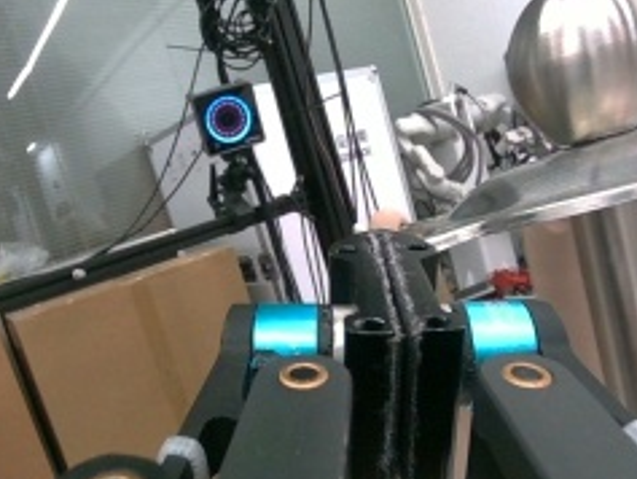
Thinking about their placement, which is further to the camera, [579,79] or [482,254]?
[482,254]

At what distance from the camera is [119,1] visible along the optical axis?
2877 mm

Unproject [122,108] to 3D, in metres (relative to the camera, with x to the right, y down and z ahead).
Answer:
(-0.951, -0.631, 2.852)

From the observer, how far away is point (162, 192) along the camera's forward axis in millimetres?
2755

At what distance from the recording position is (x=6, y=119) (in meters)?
2.571

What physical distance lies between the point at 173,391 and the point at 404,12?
8.983 feet

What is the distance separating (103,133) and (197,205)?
2.087 ft

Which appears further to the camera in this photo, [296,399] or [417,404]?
[417,404]

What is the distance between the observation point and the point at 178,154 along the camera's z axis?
2.697 meters

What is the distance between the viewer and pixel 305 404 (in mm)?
64

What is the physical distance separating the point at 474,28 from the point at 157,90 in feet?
6.134

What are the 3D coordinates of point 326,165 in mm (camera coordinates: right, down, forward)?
(19, -170, 1363)

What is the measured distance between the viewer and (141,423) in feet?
6.105

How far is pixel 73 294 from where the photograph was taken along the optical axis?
1.876 m

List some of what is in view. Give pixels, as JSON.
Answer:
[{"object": "glowing ring", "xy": [227, 117]}]

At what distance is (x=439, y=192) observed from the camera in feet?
9.386

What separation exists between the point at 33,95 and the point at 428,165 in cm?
185.5

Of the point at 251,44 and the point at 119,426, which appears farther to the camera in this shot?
the point at 119,426
